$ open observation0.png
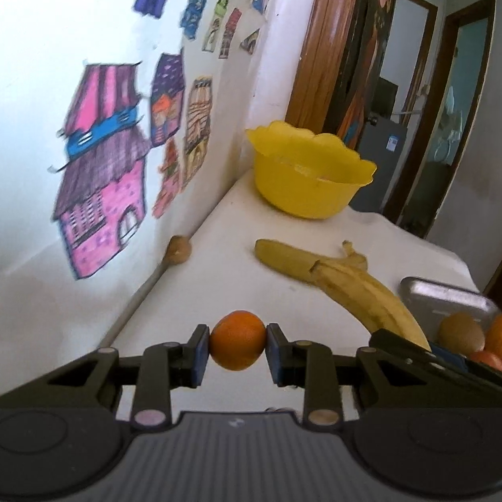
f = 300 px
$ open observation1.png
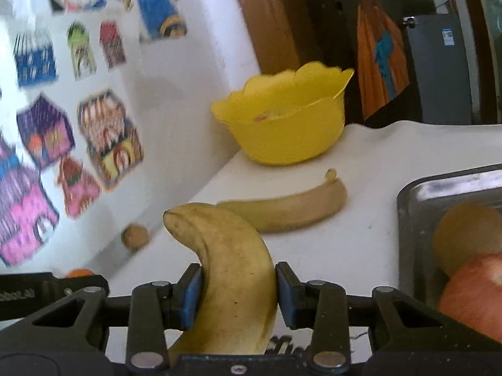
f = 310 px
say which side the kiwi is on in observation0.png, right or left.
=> Right
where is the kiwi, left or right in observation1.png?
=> Right
